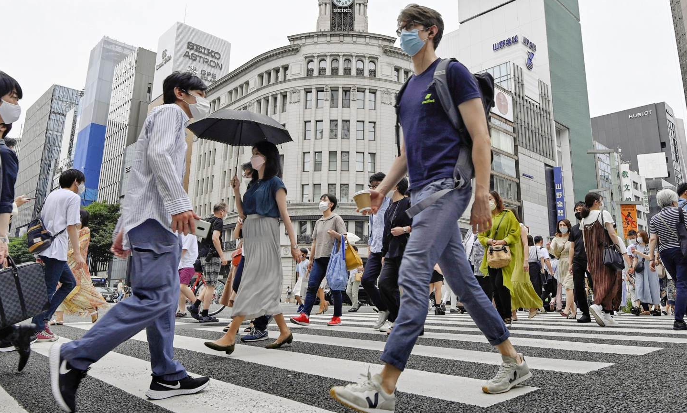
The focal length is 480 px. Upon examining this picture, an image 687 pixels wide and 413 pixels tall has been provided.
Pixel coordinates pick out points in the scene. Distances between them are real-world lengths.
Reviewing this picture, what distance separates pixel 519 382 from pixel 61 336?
5196 mm

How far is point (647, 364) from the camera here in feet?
10.2

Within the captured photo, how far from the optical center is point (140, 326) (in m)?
2.39

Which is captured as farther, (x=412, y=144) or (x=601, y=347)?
(x=601, y=347)

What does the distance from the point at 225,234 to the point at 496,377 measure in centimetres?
5038

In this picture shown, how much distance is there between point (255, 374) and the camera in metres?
3.14

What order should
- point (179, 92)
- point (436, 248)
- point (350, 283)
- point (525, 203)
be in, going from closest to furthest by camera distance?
point (436, 248)
point (179, 92)
point (350, 283)
point (525, 203)

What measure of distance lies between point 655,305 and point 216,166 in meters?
48.7

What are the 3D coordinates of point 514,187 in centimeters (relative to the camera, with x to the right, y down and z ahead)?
(1991, -232, 5599)

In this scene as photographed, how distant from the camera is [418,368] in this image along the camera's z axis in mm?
3159

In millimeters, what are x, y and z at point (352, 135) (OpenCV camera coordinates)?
(911, -7058, 47542)

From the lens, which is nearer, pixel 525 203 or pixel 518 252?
pixel 518 252

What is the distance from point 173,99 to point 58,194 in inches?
122

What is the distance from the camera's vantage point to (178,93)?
300cm

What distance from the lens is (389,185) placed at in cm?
282

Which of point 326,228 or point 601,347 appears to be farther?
point 326,228

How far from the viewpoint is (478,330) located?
5862 millimetres

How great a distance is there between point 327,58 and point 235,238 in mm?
47528

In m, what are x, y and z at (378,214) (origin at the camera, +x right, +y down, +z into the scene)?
(0.46, 0.10, 6.33)

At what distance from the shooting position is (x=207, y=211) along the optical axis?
5398 centimetres

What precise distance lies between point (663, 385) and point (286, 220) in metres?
2.88

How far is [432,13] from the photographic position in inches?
105

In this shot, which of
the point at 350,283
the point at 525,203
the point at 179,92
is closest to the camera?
the point at 179,92
